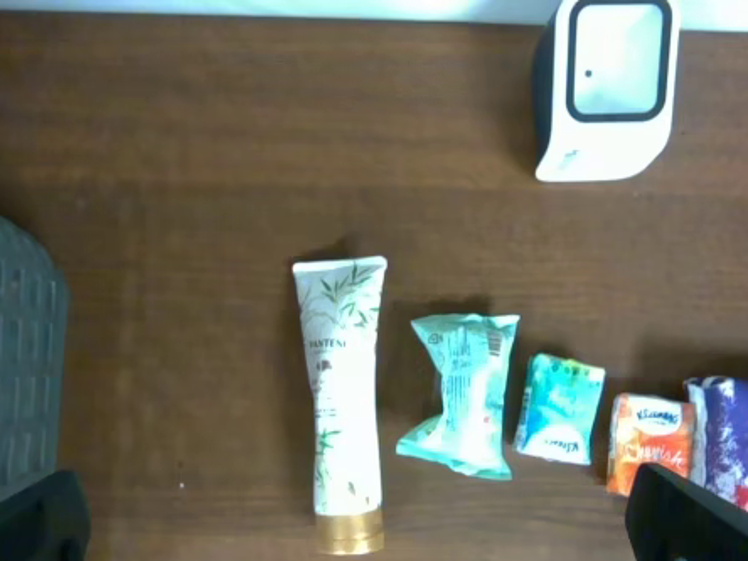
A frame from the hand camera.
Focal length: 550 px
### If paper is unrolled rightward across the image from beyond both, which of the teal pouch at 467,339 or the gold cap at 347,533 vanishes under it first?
the gold cap

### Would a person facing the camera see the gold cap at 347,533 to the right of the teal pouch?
yes

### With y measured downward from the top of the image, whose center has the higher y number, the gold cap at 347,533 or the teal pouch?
the gold cap

